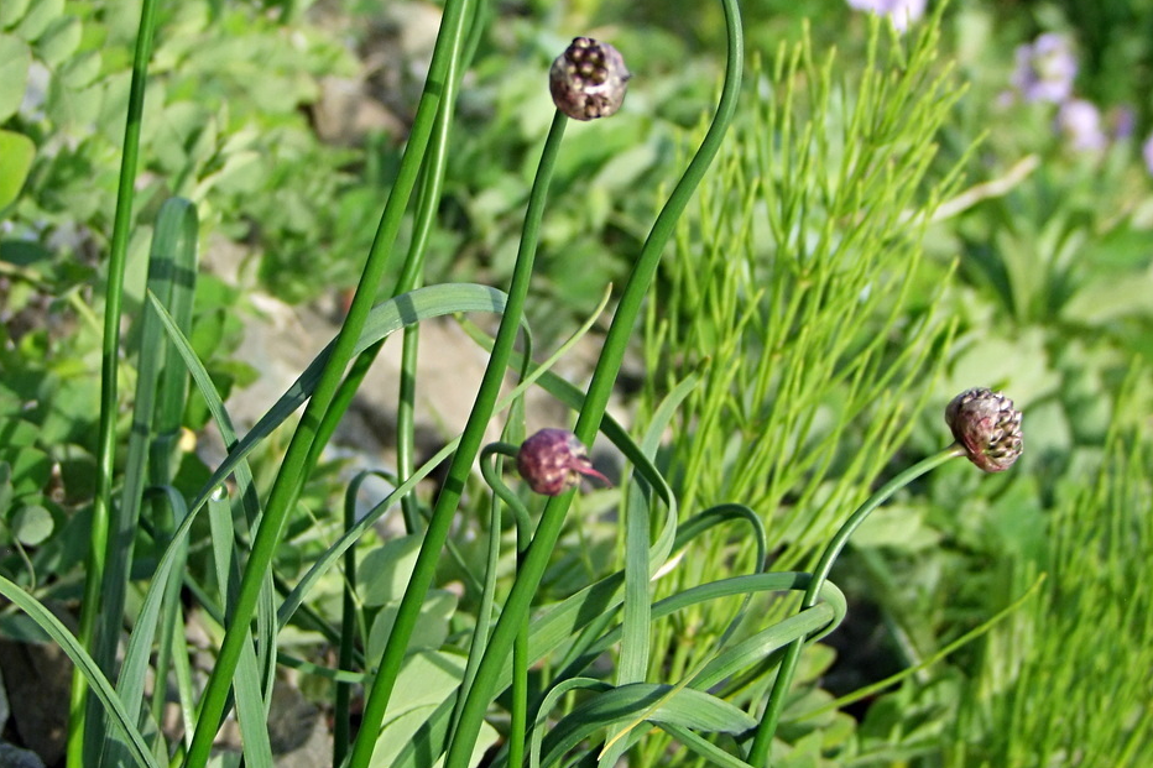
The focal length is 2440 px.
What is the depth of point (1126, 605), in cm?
87.4
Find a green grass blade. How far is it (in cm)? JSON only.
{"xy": [109, 706], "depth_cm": 57.2}
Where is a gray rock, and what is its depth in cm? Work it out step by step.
Location: (36, 694)
Opposite edges: (21, 641), (57, 767)
Span in pixels = √((57 - 21)² + (767 - 641)²) = 131 px
Actual span ≈ 4.3 cm
Distance from the camera = focal length × actual span / span in pixels = 2440 × 4.3 / 131 = 80.1 cm
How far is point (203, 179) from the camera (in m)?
0.88
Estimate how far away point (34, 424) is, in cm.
76.5
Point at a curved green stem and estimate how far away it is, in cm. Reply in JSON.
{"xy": [295, 485], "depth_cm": 56.0}
